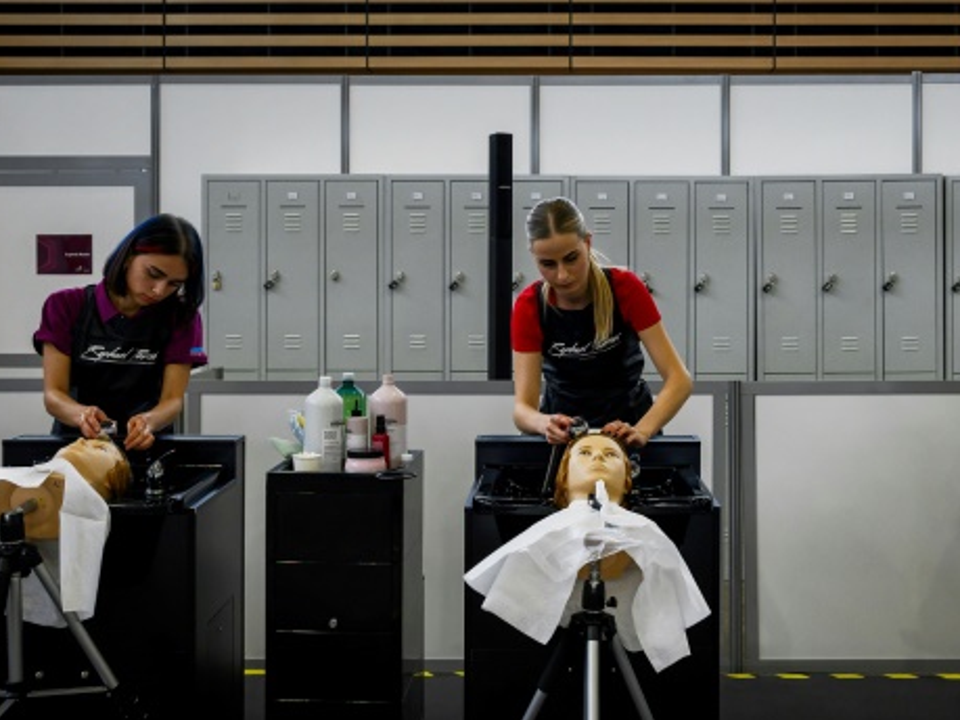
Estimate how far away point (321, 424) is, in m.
3.23
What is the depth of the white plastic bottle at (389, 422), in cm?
342.8
